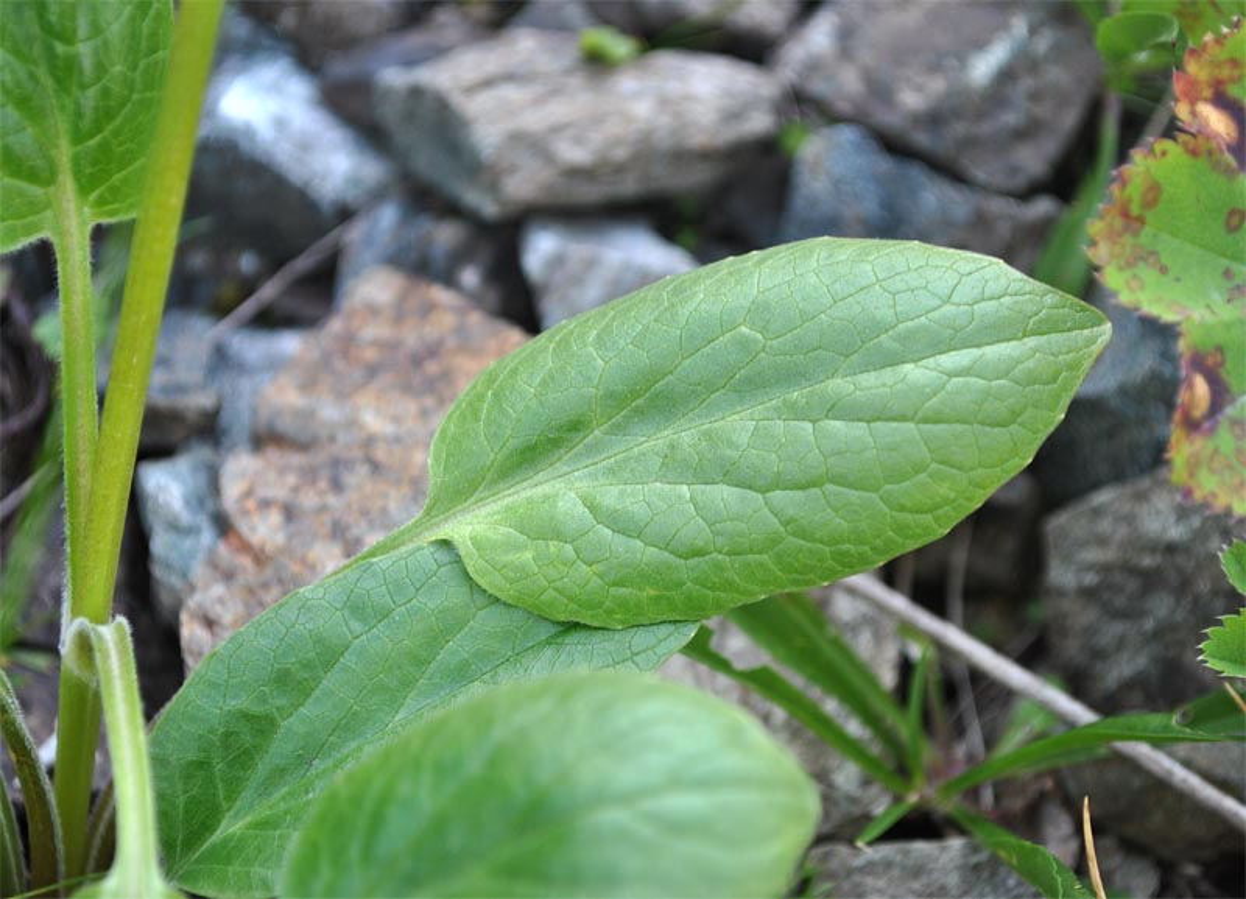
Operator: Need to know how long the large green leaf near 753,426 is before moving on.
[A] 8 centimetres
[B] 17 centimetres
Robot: [A] 8 centimetres
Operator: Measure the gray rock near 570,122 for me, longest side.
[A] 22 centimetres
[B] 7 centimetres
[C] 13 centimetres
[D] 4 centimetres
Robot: [B] 7 centimetres
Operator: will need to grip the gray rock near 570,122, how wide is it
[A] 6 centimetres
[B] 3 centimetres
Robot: [B] 3 centimetres
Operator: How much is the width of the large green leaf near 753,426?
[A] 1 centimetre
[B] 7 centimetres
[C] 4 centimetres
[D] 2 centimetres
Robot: [C] 4 centimetres
